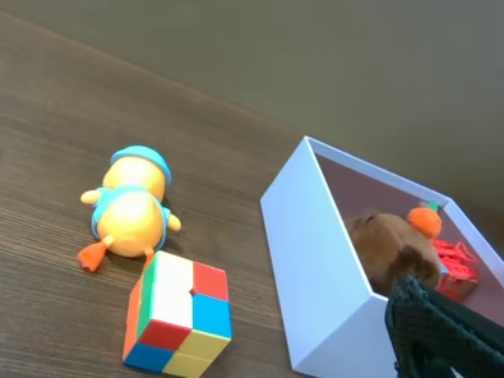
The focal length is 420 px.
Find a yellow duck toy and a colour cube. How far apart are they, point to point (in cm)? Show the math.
Yellow duck toy: pixel (132, 220), depth: about 29.0 cm
Colour cube: pixel (177, 331), depth: about 22.6 cm
Difference across the image: about 6.1 cm
Depth difference = 29.0 - 22.6 = 6.4 cm
Total distance = sqrt(difference across the image^2 + depth difference^2) = sqrt(6.1^2 + 6.4^2) = 8.8 cm
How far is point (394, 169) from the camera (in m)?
0.71
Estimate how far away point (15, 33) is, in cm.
52.1
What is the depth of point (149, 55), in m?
0.60
